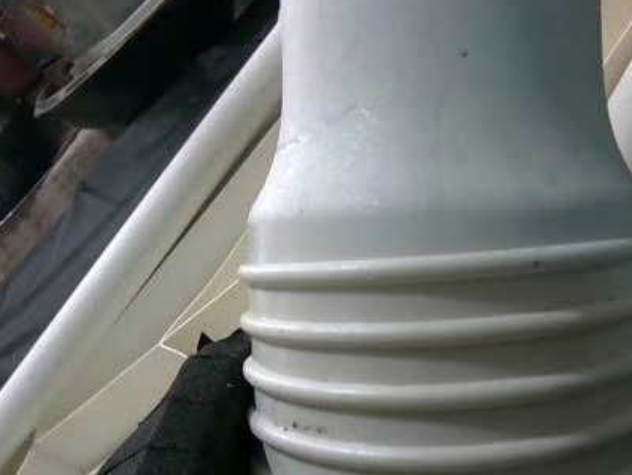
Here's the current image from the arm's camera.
How far away from the viewer does the spot at pixel x=540, y=148 sit, in mm?
Answer: 64
How far away from the viewer does the spot at pixel x=321, y=226 sit, in mm?
Answer: 67
How far away from the viewer does the spot at pixel x=429, y=258 sit, in mm?
Answer: 59
How far away from the viewer does the spot at pixel x=593, y=19 sit, in mm?
Answer: 71
How far away from the viewer does the spot at pixel x=324, y=447 sit, in mm?
Answer: 65
How far away from the viewer does the spot at pixel x=346, y=316 sit, in mm?
Answer: 64
I need to know: is the spot at pixel x=567, y=27 over 100 millimetres from the camera?
Answer: No
Report the point-to-point distance between the spot at pixel x=593, y=19 and the spot at pixel x=567, y=27. [mm]
Answer: 5
